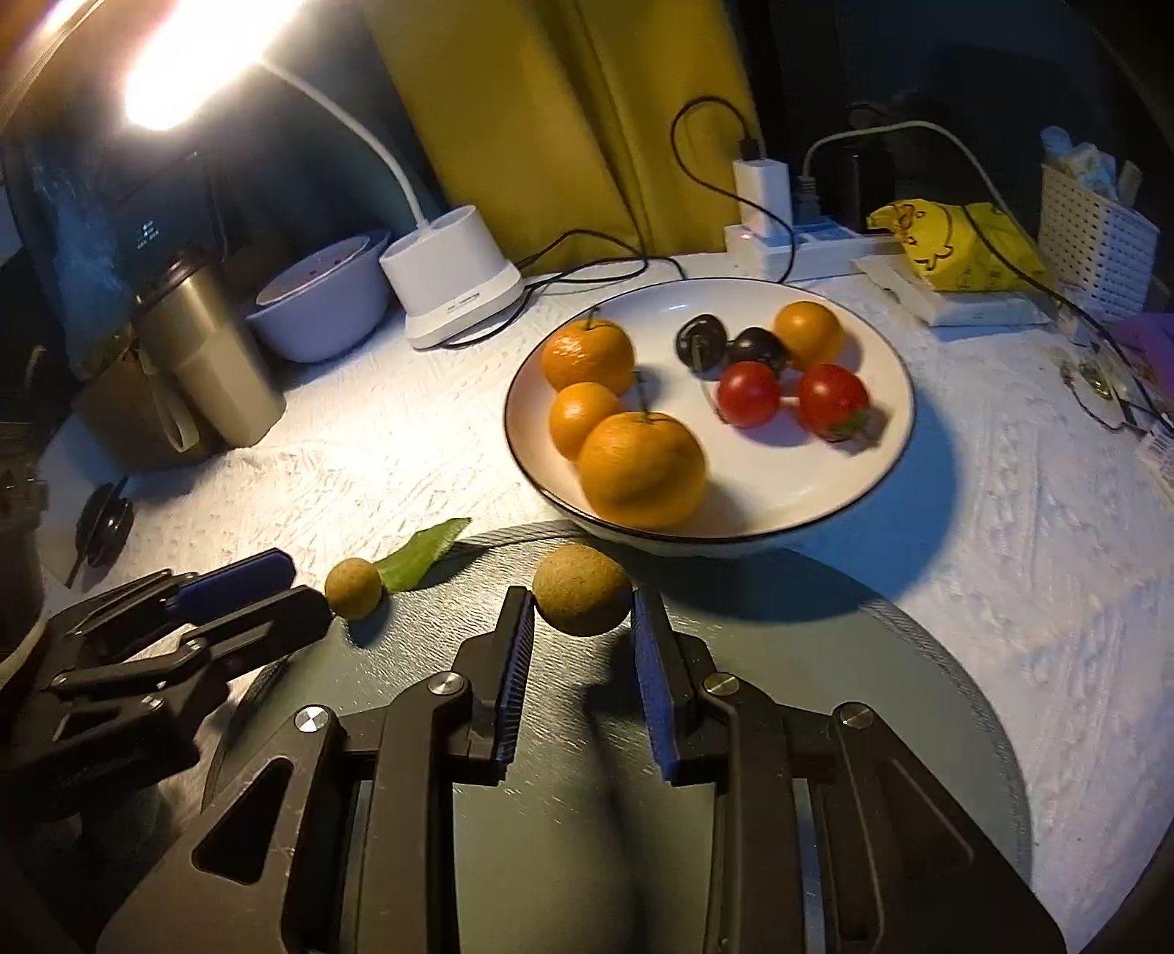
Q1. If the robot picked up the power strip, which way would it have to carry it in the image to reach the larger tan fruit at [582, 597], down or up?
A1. Down.

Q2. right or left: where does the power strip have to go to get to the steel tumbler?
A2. Left.

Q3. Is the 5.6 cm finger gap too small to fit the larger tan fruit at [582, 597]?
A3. No.

